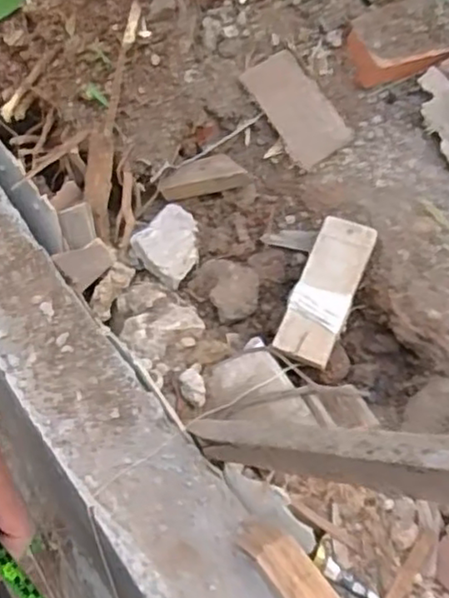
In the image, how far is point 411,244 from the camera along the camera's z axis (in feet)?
2.588

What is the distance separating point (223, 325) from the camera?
0.810m

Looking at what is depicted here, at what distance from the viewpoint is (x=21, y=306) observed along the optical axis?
0.751 m

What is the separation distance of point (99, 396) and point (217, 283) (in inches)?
7.82

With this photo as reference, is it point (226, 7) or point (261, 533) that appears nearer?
point (261, 533)

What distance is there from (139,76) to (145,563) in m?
0.576

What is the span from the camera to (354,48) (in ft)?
2.767

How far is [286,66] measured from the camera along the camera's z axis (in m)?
0.837

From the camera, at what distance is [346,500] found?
2.266ft

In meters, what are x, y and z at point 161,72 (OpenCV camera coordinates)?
(-0.086, -0.289, 0.830)

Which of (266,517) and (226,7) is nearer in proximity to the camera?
(266,517)

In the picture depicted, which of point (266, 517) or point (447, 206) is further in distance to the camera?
point (447, 206)

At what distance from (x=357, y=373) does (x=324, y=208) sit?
203 mm

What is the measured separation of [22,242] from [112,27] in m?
0.295

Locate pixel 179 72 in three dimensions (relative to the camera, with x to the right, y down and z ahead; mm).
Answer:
(-63, -288, 832)

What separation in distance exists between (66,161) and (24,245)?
0.149m

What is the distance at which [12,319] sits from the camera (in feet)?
2.437

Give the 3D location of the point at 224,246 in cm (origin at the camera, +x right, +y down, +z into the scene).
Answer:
(-0.7, -6.6, 83.7)

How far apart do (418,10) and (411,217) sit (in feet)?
0.865

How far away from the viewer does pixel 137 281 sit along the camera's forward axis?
2.726 ft

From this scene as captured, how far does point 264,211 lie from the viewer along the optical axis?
0.851 metres
